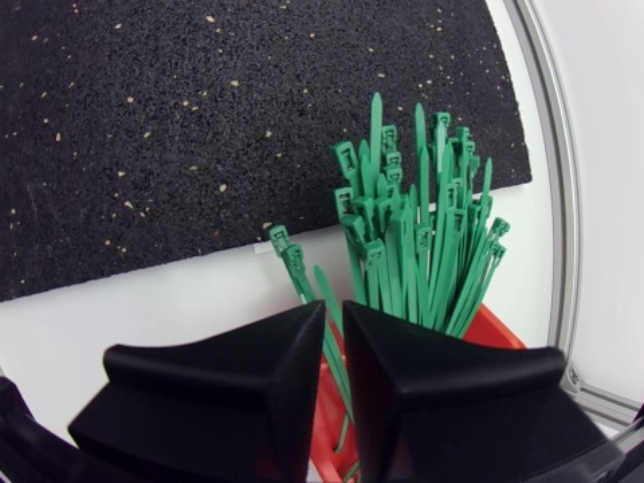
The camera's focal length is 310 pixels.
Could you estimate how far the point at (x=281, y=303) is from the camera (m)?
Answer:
0.219
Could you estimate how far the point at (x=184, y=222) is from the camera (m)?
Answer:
0.179
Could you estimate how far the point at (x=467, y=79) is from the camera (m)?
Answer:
0.249
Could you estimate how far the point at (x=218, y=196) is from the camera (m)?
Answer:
0.185
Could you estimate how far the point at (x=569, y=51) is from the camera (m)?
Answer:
0.262
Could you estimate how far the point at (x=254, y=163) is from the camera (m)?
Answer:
0.191
